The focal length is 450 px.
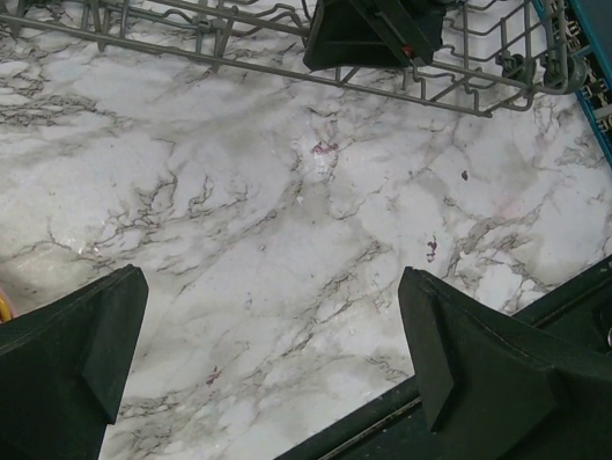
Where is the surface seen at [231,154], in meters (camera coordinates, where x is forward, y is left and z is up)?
(0.360, 0.059, 0.060)

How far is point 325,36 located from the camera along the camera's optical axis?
0.277 m

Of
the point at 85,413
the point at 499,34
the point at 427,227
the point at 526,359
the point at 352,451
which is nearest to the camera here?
the point at 526,359

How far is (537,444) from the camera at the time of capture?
73 millimetres

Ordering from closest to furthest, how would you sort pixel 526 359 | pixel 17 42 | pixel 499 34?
pixel 526 359 → pixel 17 42 → pixel 499 34

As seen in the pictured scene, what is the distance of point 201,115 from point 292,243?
0.125 metres

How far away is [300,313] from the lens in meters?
0.364

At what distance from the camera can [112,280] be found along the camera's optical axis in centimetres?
12.7

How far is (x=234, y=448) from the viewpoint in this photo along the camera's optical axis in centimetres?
33.3

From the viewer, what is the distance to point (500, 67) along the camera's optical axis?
474mm

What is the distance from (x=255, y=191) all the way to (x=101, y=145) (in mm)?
120

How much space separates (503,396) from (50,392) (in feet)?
0.293

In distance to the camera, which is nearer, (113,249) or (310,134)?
(113,249)

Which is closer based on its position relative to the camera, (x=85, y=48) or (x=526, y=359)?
(x=526, y=359)

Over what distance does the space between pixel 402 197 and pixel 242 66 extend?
17.9 centimetres

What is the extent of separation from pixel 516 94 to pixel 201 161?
0.328m

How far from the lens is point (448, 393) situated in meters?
0.111

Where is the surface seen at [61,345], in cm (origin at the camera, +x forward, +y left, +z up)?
(9.7, 5.3, -2.5)

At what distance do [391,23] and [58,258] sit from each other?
0.260 metres

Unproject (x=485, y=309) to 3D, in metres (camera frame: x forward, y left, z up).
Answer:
(0.106, -0.041, -0.018)

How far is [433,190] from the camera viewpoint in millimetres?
424

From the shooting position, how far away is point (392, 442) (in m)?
0.379
